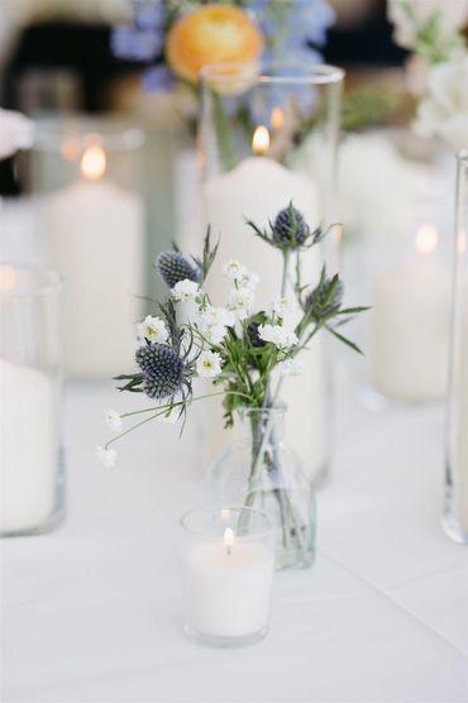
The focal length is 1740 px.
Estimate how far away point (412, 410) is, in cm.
119.1
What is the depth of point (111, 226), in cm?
123.6
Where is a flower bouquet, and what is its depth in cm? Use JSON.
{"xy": [240, 366], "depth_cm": 86.6}
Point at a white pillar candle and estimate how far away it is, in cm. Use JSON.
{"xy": [242, 244], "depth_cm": 99.3}
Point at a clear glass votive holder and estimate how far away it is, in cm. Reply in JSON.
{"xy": [228, 575], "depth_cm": 82.9}
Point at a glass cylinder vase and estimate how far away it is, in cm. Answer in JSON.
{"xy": [257, 185], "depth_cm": 99.2}
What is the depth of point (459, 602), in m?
0.894
